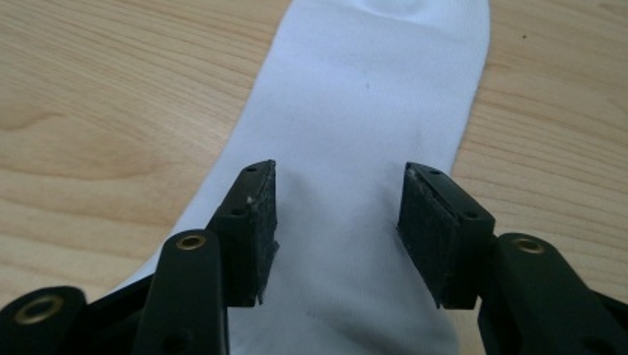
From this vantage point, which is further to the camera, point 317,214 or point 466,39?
point 466,39

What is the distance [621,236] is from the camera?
0.115 meters

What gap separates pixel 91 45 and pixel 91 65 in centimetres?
1.1

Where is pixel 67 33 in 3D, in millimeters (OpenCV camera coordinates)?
(-108, -63, 141)

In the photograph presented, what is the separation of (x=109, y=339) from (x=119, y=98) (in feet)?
0.336

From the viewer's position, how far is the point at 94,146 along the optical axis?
12.0 centimetres

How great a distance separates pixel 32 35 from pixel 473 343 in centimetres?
20.8

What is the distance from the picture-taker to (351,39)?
0.477 feet

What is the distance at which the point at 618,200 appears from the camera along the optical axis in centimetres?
12.0

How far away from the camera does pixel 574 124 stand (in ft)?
0.439

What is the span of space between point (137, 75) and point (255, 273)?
0.106 m

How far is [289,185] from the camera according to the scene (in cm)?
11.7

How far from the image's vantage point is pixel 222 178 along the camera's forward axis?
0.117 metres

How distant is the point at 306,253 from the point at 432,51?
0.104m

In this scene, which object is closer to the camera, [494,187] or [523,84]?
[494,187]

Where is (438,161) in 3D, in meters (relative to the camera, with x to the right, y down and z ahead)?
(0.047, -0.006, 0.123)

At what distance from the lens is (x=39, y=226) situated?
0.107 m

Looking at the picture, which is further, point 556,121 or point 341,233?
point 556,121

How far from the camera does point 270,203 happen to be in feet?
0.291

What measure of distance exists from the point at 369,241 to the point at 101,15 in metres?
0.154

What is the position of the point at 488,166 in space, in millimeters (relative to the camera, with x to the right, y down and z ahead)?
(66, -4, 124)
